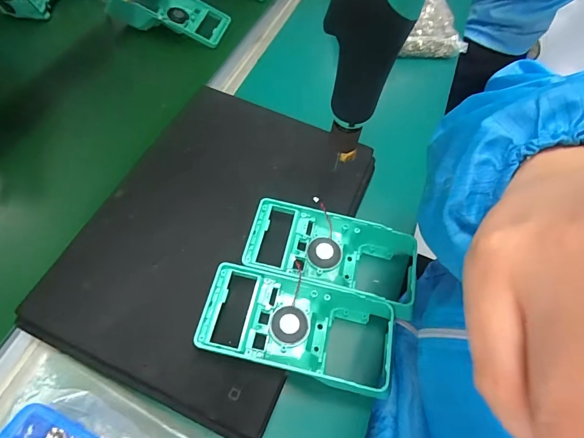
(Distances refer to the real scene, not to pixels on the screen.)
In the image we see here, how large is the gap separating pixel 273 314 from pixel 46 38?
0.58m

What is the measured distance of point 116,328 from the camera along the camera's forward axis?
1.087ft

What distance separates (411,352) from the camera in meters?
0.37

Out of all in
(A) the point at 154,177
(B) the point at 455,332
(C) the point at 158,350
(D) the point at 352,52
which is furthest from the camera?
(A) the point at 154,177

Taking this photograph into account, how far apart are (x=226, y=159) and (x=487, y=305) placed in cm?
38.0

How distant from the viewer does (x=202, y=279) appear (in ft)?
1.20

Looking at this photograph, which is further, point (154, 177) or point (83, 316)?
point (154, 177)

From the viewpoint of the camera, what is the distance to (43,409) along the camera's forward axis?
0.28 metres

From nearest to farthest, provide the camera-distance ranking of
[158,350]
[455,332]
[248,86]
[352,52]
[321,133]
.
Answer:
[352,52] → [455,332] → [158,350] → [321,133] → [248,86]

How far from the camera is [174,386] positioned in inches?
12.33

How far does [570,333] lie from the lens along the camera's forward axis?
0.269 ft

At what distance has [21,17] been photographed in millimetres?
585

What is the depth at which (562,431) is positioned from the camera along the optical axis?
78 mm

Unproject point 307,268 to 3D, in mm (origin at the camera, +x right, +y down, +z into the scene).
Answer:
(16, 51, 370)

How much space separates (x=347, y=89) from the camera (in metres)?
0.23

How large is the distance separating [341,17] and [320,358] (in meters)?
0.29

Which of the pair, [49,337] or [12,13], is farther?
[12,13]

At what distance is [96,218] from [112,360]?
0.15 meters

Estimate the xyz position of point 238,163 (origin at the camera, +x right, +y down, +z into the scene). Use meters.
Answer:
(-0.065, -0.067, 0.442)

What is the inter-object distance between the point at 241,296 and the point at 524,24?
3.492 ft

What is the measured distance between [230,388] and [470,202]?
0.25 m

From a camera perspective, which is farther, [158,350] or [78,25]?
[78,25]

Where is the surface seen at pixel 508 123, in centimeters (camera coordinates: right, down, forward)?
(10.1, -4.5, 17.0)
